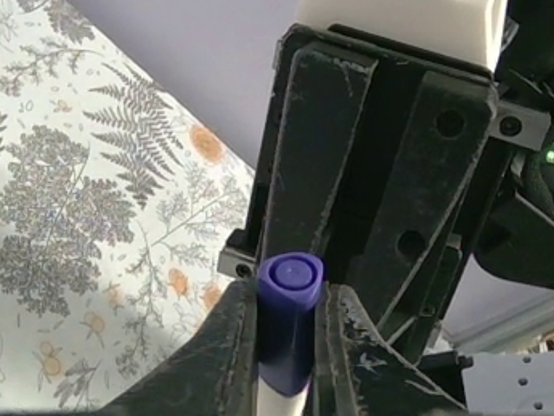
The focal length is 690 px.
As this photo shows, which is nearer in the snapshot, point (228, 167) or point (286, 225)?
point (286, 225)

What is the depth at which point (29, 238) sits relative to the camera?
444 mm

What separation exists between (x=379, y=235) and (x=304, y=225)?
0.020 meters

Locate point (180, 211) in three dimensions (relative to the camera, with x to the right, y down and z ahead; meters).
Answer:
(-0.079, 0.003, 0.579)

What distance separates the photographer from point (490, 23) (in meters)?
0.189

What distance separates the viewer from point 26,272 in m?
0.430

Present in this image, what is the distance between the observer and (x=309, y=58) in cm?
18.0

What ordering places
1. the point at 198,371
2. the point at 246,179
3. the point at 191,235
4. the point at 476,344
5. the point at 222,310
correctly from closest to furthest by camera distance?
the point at 198,371, the point at 222,310, the point at 191,235, the point at 246,179, the point at 476,344

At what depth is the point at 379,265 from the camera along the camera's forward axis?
0.591ft

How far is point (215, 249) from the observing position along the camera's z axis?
58.7 centimetres

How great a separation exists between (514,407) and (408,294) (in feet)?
0.836

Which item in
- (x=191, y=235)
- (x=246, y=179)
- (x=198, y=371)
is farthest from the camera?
(x=246, y=179)

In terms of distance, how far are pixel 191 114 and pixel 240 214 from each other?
11.9 centimetres

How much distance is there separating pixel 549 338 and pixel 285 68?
0.618 m

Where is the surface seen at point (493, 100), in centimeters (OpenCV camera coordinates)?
(5.6, -2.8, 17.5)

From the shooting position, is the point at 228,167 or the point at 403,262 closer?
the point at 403,262

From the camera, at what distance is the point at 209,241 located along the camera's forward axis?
0.587m

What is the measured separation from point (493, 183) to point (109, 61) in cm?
47.2

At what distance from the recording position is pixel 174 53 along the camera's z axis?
656mm

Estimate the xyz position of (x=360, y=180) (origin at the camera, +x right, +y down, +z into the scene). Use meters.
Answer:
(0.023, -0.007, 0.186)

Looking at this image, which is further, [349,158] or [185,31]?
[185,31]

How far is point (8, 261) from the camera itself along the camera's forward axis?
0.424 metres
